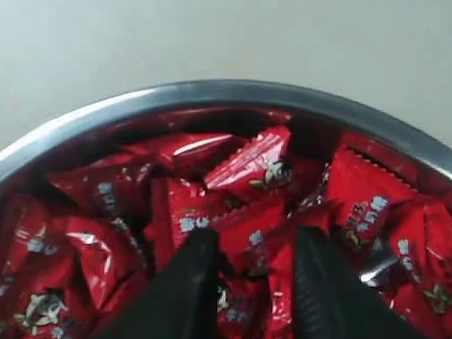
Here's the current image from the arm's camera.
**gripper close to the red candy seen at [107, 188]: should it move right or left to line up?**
Left

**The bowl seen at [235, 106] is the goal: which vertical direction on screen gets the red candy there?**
Up

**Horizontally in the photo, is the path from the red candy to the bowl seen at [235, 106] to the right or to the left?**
Right

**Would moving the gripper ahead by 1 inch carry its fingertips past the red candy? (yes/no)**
No

